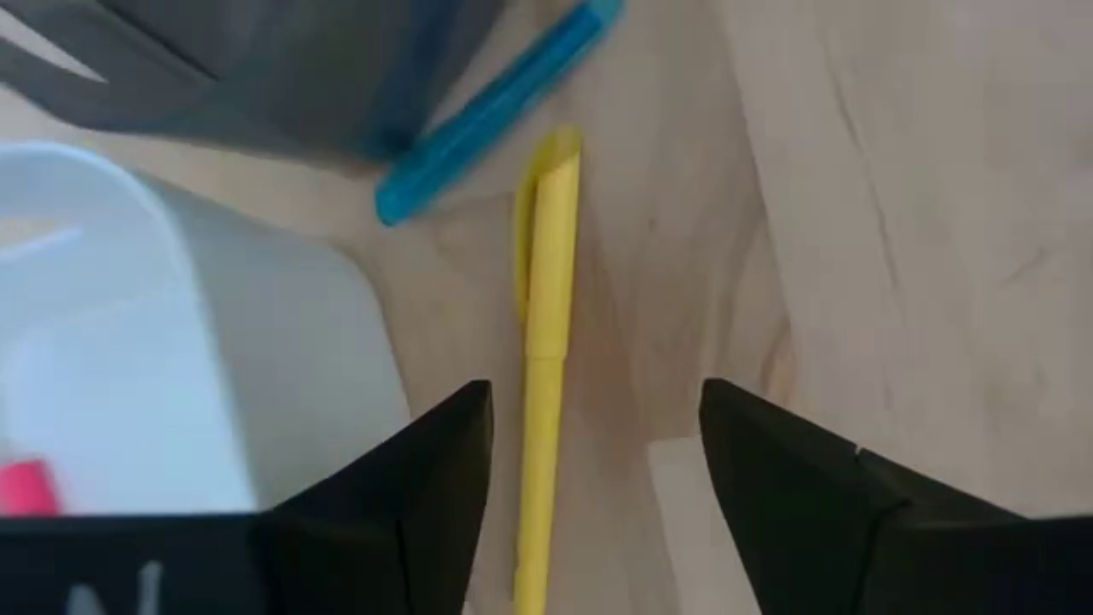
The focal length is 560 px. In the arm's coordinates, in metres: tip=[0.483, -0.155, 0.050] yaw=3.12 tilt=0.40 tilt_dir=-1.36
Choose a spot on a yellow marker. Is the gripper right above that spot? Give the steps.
Yellow marker: pixel (545, 342)
Where the gripper would land: (604, 386)
Error right in the image ≈ -0.016 m
Error up in the image ≈ 0.013 m
Image right, in the arm's axes = (cos(yaw), sin(yaw)) = (cos(3.12), sin(3.12)) = (-1.000, 0.022)
Image up, in the arm's axes = (-sin(yaw), cos(yaw)) = (-0.022, -1.000)
Move = error right × image right + error up × image up = -0.016 × (-1.000, 0.022) + 0.013 × (-0.022, -1.000) = (0.016, -0.013) m
Target = tip + move = (0.483, -0.155) + (0.016, -0.013) = (0.499, -0.168) m
Length of the move = √(0.016² + (-0.013)²) = 0.021 m
Lined up (within 0.02 m)? 0.021 ≥ 0.02, so no
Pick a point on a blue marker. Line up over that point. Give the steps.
Blue marker: pixel (496, 111)
Where the gripper would land: (604, 386)
Error right in the image ≈ -0.029 m
Error up in the image ≈ 0.075 m
Image right, in the arm's axes = (cos(yaw), sin(yaw)) = (cos(3.12), sin(3.12)) = (-1.000, 0.022)
Image up, in the arm's axes = (-sin(yaw), cos(yaw)) = (-0.022, -1.000)
Move = error right × image right + error up × image up = -0.029 × (-1.000, 0.022) + 0.075 × (-0.022, -1.000) = (0.027, -0.076) m
Target = tip + move = (0.483, -0.155) + (0.027, -0.076) = (0.510, -0.231) m
Length of the move = √(0.027² + (-0.076)²) = 0.081 m
Lined up to begin with (within 0.02 m)? 0.081 ≥ 0.02, so no
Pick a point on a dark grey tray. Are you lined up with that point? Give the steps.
Dark grey tray: pixel (257, 69)
Where the gripper would land: (604, 386)
Error right in the image ≈ -0.054 m
Error up in the image ≈ 0.057 m
Image right, in the arm's axes = (cos(yaw), sin(yaw)) = (cos(3.12), sin(3.12)) = (-1.000, 0.022)
Image up, in the arm's axes = (-sin(yaw), cos(yaw)) = (-0.022, -1.000)
Move = error right × image right + error up × image up = -0.054 × (-1.000, 0.022) + 0.057 × (-0.022, -1.000) = (0.053, -0.058) m
Target = tip + move = (0.483, -0.155) + (0.053, -0.058) = (0.536, -0.213) m
Length of the move = √(0.053² + (-0.058)²) = 0.079 m
Lined up (within 0.02 m)? 0.079 ≥ 0.02, so no
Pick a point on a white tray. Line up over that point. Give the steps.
White tray: pixel (171, 342)
Where the gripper would land: (604, 386)
Error right in the image ≈ -0.132 m
Error up in the image ≈ 0.013 m
Image right, in the arm's axes = (cos(yaw), sin(yaw)) = (cos(3.12), sin(3.12)) = (-1.000, 0.022)
Image up, in the arm's axes = (-sin(yaw), cos(yaw)) = (-0.022, -1.000)
Move = error right × image right + error up × image up = -0.132 × (-1.000, 0.022) + 0.013 × (-0.022, -1.000) = (0.132, -0.016) m
Target = tip + move = (0.483, -0.155) + (0.132, -0.016) = (0.615, -0.171) m
Length of the move = √(0.132² + (-0.016)²) = 0.133 m
Lined up to begin with (within 0.02 m)? 0.133 ≥ 0.02, so no
